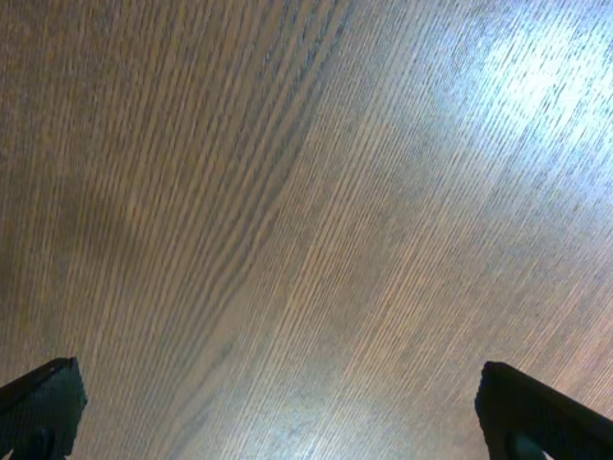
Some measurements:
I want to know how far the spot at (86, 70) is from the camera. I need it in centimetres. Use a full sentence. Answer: The spot at (86, 70) sits 15.1 cm from the camera.
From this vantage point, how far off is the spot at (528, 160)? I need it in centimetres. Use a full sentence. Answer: The spot at (528, 160) sits 20.7 cm from the camera.
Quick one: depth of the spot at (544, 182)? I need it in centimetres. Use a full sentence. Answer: In camera coordinates, the spot at (544, 182) has a depth of 21.4 cm.
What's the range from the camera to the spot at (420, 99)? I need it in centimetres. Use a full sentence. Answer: From where the picture was taken, the spot at (420, 99) is about 18.3 cm away.
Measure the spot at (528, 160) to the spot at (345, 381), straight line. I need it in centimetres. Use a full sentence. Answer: The spot at (528, 160) and the spot at (345, 381) are 15.1 cm apart.
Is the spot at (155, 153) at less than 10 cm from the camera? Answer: no
